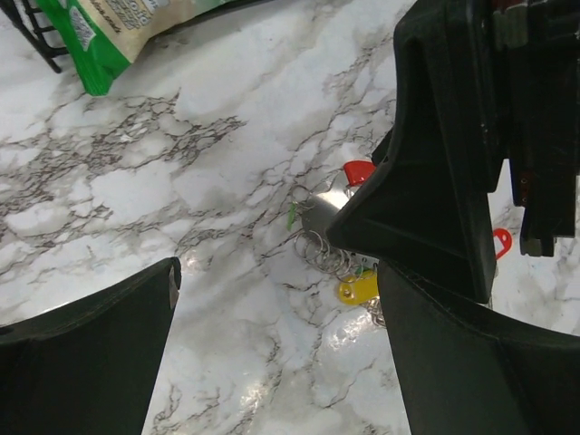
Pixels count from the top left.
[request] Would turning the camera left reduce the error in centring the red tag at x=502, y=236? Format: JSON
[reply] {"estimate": "no"}
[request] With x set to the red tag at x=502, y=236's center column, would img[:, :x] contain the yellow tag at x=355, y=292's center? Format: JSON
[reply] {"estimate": "yes"}
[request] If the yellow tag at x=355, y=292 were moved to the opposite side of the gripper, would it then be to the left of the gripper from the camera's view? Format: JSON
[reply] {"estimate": "yes"}
